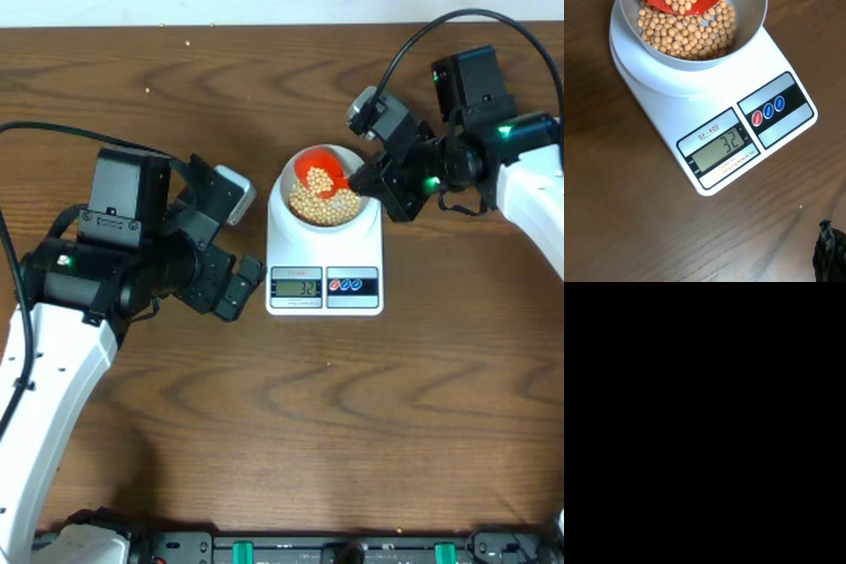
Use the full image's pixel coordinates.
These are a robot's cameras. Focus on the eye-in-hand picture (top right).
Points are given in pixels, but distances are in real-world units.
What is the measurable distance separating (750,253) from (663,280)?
8.9cm

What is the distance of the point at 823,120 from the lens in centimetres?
31.5

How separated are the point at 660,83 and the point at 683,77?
0.069 ft

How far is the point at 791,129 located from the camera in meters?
0.290

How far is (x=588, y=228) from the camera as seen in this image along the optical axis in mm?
256

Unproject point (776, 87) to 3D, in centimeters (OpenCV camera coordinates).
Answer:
(7.2, -5.4, 28.9)

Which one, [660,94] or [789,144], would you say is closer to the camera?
[660,94]

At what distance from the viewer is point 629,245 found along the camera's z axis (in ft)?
0.851

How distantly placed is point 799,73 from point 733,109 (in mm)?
100

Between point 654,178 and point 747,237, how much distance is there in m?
0.111

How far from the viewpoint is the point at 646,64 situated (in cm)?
25.1

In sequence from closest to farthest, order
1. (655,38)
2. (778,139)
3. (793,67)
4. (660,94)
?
(655,38) < (660,94) < (778,139) < (793,67)

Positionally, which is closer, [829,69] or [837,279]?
[837,279]

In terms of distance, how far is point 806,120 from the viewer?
0.294m

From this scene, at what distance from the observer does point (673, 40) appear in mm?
246

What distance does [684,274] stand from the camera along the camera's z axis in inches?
10.38

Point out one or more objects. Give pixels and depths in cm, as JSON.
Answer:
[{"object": "scale", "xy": [669, 103], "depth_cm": 26.5}]

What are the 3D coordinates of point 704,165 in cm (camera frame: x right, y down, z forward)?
(-0.1, 2.3, 26.7)
